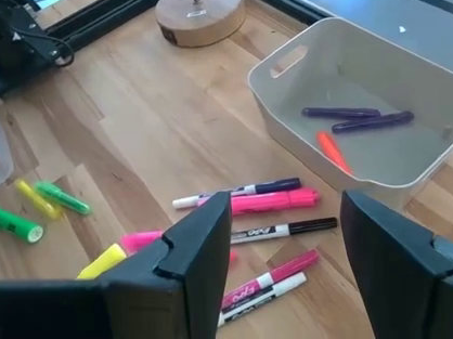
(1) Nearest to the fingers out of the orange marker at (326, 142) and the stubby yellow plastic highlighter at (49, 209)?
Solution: The orange marker.
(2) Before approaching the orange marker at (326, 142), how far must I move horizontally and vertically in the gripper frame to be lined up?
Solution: 6.5 centimeters right, 7.7 centimeters down.
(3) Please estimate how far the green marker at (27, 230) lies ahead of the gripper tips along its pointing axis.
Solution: 22.1 centimeters.
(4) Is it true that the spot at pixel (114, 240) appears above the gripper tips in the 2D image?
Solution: No.
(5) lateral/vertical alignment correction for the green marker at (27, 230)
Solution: 25.8 centimeters left, 16.1 centimeters down.
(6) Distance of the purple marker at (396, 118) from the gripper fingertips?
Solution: 31.7 centimeters.
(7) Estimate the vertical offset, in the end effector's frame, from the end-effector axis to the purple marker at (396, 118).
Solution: 5.3 centimeters down.
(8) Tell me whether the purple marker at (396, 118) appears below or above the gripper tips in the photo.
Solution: Above.
